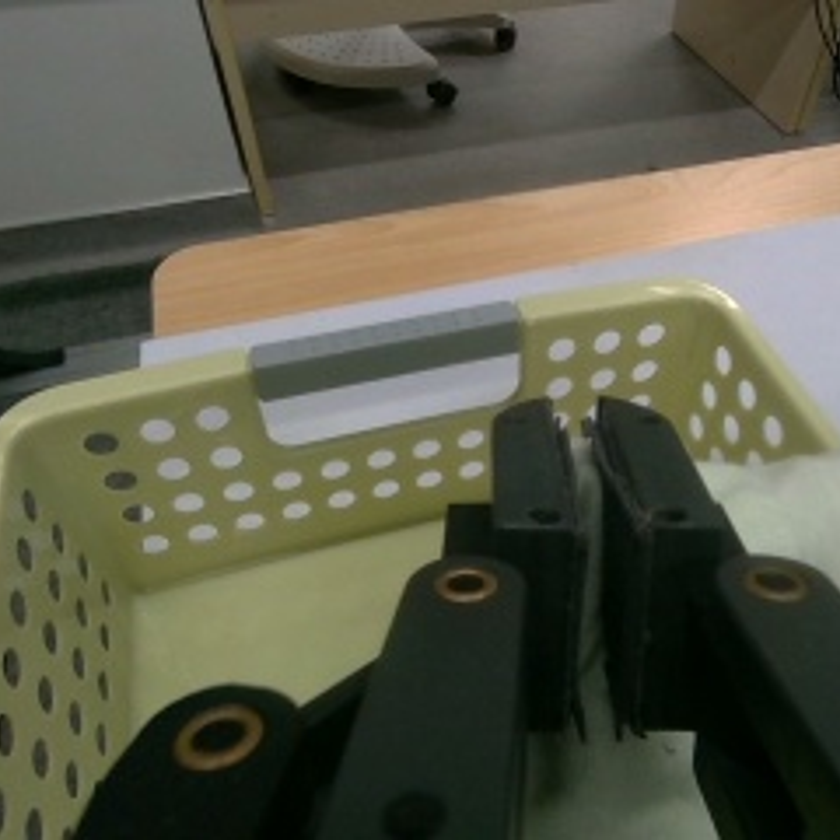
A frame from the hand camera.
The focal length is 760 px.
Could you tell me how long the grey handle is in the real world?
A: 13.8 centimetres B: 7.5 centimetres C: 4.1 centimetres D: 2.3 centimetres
B

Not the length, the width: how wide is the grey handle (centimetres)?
1.6 centimetres

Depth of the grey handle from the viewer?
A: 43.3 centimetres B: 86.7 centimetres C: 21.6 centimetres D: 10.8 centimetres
C

